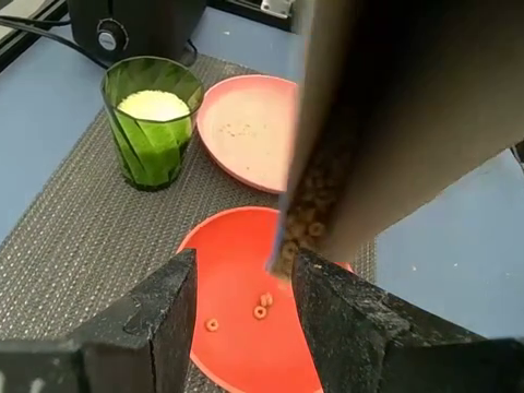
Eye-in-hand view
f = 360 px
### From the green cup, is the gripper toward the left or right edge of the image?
right

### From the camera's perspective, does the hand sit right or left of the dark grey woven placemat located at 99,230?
right

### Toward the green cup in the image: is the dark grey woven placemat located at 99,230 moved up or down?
up

